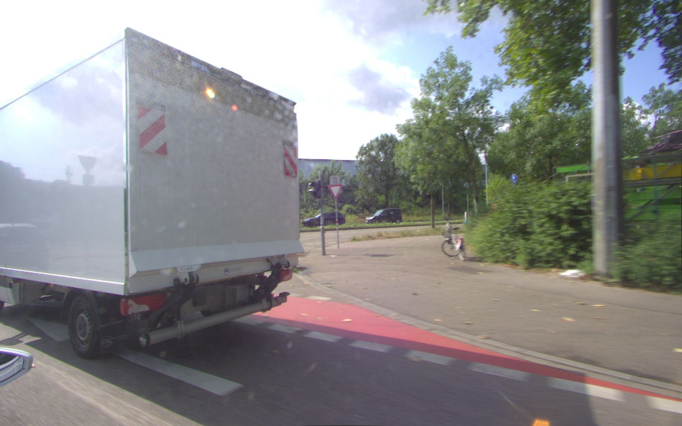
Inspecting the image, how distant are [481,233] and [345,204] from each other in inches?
1772

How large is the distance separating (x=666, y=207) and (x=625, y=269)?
8449 millimetres

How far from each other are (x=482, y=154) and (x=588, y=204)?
67.9 feet

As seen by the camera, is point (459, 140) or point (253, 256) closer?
point (253, 256)

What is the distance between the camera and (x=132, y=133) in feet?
11.5

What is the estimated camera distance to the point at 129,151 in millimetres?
3473

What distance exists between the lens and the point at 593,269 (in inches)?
254

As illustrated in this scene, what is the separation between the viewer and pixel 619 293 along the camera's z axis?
5.82 m

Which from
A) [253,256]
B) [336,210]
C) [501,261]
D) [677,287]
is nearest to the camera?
[253,256]

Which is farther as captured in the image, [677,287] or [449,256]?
[449,256]

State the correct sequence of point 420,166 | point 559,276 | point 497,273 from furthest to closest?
point 420,166 → point 497,273 → point 559,276

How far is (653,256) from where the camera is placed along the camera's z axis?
6035 millimetres

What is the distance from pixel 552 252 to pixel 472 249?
9.16 feet

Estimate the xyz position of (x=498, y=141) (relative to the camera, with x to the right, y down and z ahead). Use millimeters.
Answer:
(10137, -4818, 22471)

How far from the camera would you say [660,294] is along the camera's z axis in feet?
18.7

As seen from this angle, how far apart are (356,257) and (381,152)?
124ft

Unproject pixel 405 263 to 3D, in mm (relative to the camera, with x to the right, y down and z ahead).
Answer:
(1953, 1295, 10575)

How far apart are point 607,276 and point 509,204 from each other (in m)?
3.41

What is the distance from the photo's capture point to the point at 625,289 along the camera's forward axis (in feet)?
20.0

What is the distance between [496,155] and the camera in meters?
23.0

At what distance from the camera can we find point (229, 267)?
14.5 feet

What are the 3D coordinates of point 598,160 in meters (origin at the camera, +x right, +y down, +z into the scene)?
(4.92, -1.09, 6.67)

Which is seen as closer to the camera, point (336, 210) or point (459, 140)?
point (459, 140)
